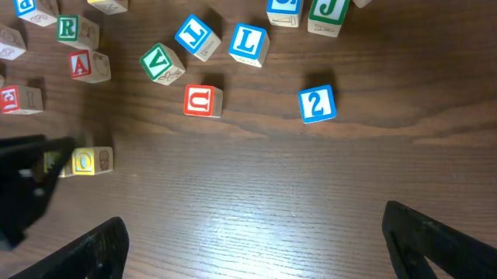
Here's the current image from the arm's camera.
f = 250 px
Q1. Would pulling the block located at x=196, y=37 toward the blue-bordered cube located at x=318, y=109 mean dragging it to the left in the image?
A1. no

Q2. After rotating the image 180 degrees, does the block located at x=196, y=37 appear to the left of the blue-bordered cube located at x=318, y=109?
A2. no

